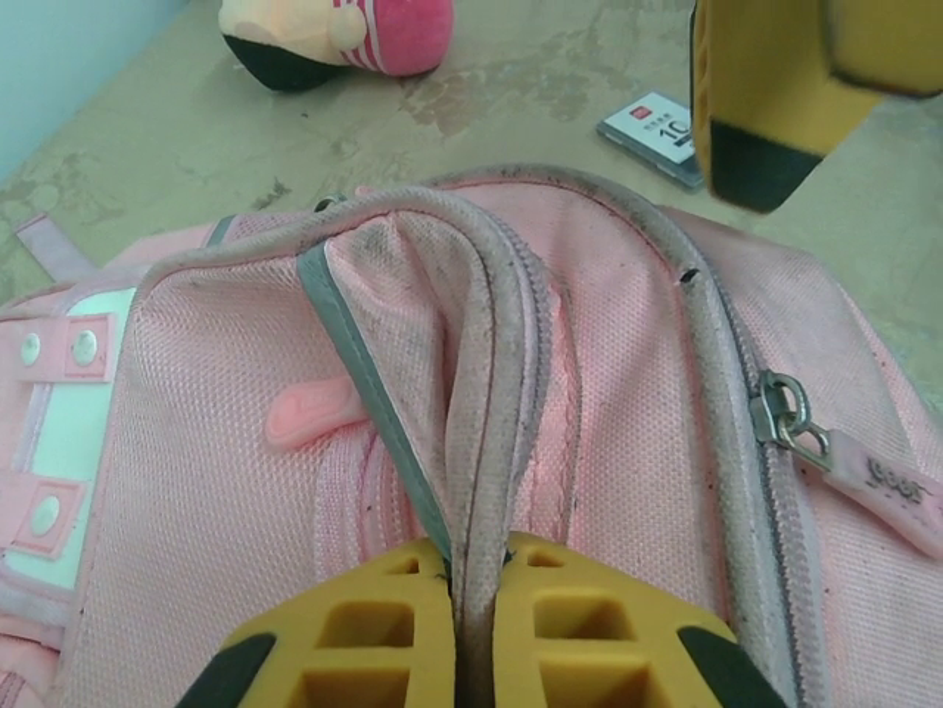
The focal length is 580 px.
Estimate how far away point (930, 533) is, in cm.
9.2
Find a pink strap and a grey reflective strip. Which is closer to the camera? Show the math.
Pink strap: pixel (44, 239), depth ≈ 42.5 cm
Grey reflective strip: pixel (321, 291), depth ≈ 10.4 cm
Compare the depths: 10.4 < 42.5
Answer: grey reflective strip
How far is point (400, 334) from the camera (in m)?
0.10
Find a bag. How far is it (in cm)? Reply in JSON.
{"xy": [460, 360], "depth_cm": 8.3}
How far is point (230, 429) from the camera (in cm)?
12.6
